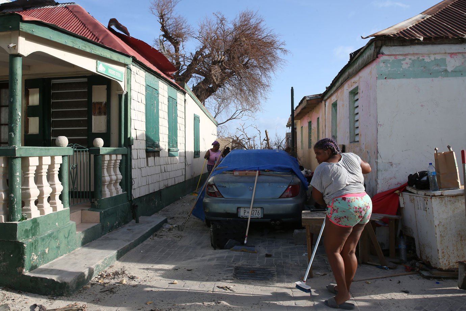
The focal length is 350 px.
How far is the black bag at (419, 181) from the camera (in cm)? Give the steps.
Opposite edges: (407, 182), (429, 182)
Real span ≈ 30.8 cm
Apparent span = 429 − 407 = 22 px
Depth = focal length × real span / apparent span = 350 × 30.8 / 22 = 490.0 cm
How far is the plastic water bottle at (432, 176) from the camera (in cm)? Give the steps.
Opposite edges: (430, 162), (434, 191)
Real span ≈ 37.5 cm
Apparent span = √((434 − 430)² + (191 − 162)²) = 29 px
Depth = focal length × real span / apparent span = 350 × 37.5 / 29 = 452.6 cm
